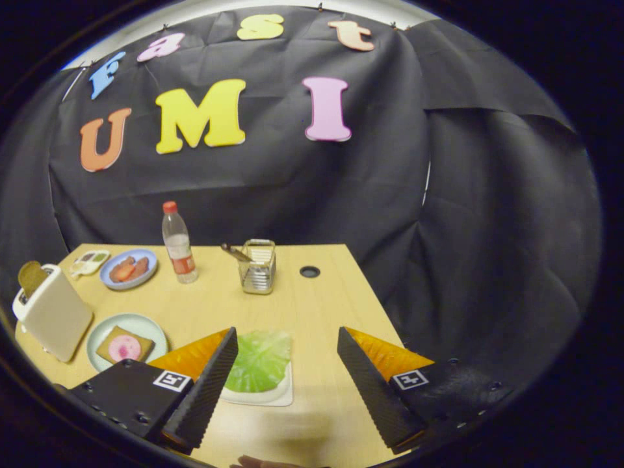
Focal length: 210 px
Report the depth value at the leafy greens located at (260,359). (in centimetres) Roughly 27.4 centimetres
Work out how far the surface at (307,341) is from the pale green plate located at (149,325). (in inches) Roughly 12.4 inches
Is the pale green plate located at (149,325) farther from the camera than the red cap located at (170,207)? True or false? False
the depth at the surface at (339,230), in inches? Roughly 32.6 inches
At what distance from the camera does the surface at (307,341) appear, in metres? Roughly 0.342 metres
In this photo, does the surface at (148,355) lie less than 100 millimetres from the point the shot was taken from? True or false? False
